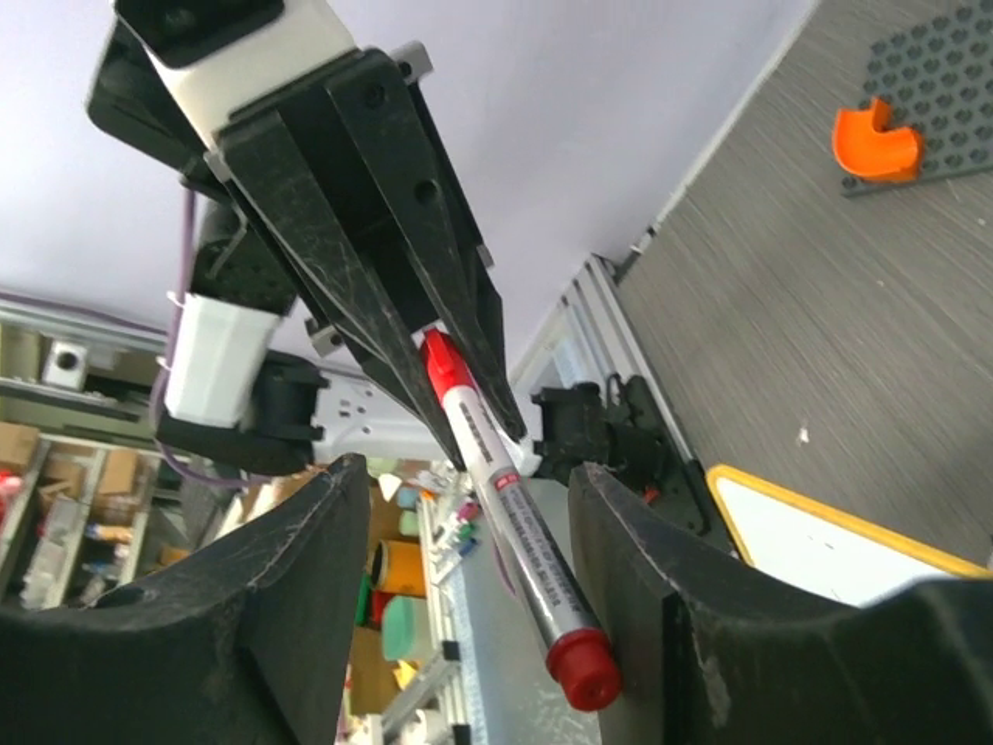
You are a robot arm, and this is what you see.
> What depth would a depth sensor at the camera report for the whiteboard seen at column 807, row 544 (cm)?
32.2
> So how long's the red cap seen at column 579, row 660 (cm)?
1.2
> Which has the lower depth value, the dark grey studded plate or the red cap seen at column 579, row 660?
red cap
